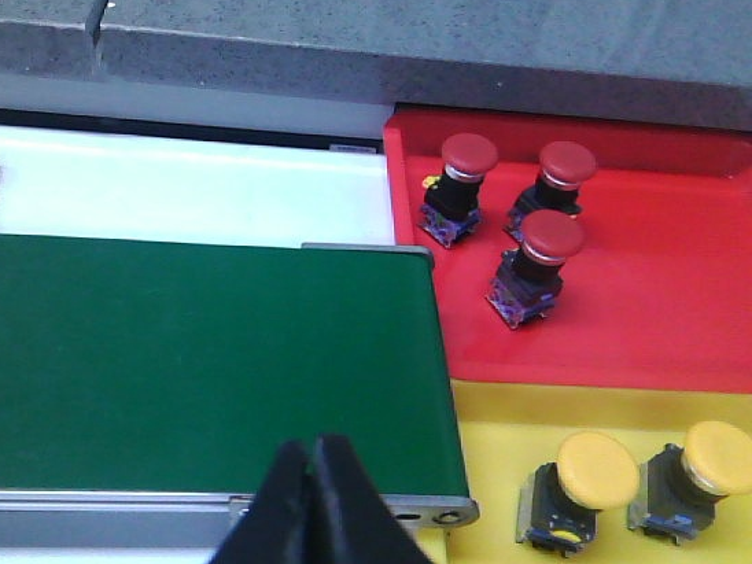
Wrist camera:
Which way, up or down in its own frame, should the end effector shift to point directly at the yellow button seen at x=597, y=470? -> down
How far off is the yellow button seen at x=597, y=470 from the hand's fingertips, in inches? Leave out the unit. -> 9.3
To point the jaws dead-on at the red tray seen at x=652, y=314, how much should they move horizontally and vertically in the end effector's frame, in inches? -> 9.1 right, then 3.9 down
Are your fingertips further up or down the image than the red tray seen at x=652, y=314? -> down
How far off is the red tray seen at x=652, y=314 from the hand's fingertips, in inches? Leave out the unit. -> 16.7
